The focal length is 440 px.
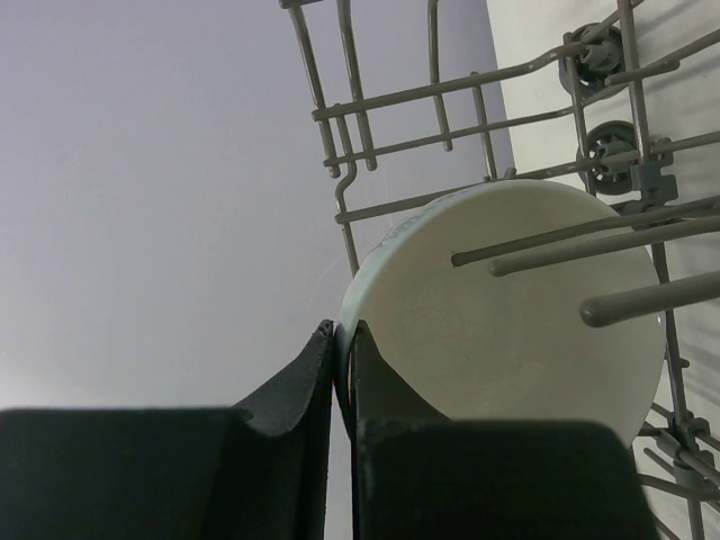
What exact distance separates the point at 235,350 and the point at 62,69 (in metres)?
0.320

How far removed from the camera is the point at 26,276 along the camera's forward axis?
1.466 ft

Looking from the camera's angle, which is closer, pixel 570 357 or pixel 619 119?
pixel 570 357

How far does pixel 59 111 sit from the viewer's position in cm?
41.8

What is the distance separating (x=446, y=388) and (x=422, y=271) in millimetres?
51

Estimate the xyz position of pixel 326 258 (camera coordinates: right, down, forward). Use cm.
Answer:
(-4.2, -1.6, 46.2)

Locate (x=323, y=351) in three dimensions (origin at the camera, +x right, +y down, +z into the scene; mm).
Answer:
(-11, 20, 113)

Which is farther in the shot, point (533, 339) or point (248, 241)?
point (248, 241)

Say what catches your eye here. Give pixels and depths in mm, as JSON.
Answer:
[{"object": "white bowl", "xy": [518, 304], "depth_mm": 169}]

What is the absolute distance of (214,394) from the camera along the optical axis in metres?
0.485

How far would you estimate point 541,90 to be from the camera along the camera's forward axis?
301 mm

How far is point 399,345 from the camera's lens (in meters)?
0.160

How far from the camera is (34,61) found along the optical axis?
40.8cm

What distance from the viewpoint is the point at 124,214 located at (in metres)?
0.440

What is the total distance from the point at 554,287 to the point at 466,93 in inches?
12.72

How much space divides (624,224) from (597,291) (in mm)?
27

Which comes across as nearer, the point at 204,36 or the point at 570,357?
the point at 570,357

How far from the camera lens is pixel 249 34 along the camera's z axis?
0.411 m
